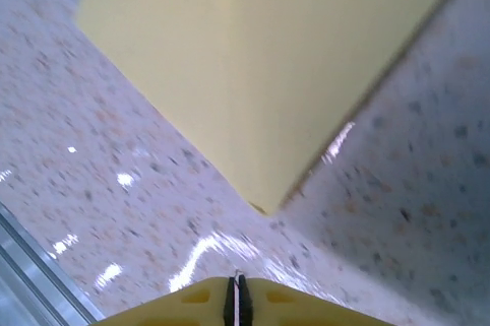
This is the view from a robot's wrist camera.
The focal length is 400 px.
Question: What is the distance between the camera and the pale yellow block near (253, 17)? Give it in inches.
Answer: about 3.8 inches

Question: Find the gripper displacement, left-right and up-down in the camera view, that aligns it with the pale yellow block near (253, 17). Give it in inches.
Answer: right: 0.2 inches, then up: 2.3 inches

